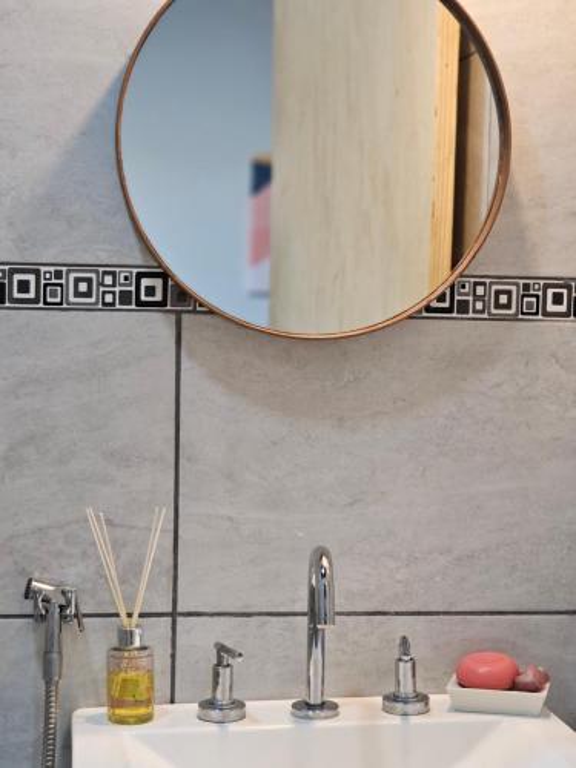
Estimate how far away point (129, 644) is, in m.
1.456
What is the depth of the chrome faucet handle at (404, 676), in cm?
152.6
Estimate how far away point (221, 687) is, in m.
1.485
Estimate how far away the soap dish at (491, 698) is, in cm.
151.1
